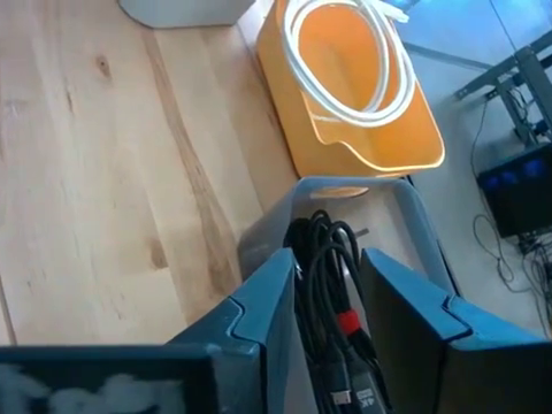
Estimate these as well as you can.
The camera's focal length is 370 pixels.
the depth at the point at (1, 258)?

The camera is 20.7 centimeters from the point at (1, 258).

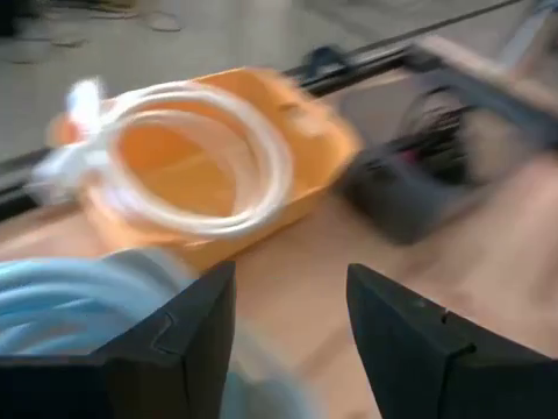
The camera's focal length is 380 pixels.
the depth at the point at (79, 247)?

The camera is 28.6 centimeters from the point at (79, 247).

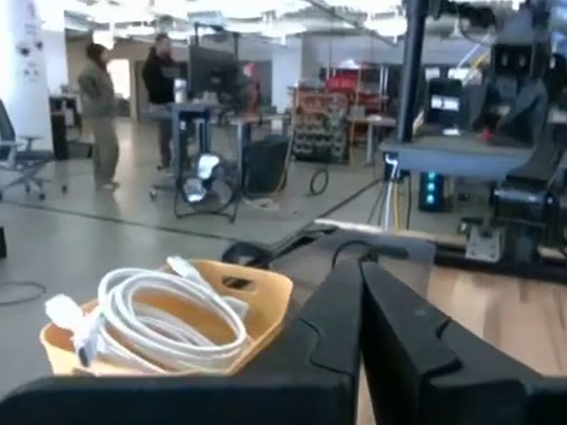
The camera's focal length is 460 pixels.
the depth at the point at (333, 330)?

The camera is 7.1 centimeters from the point at (333, 330).

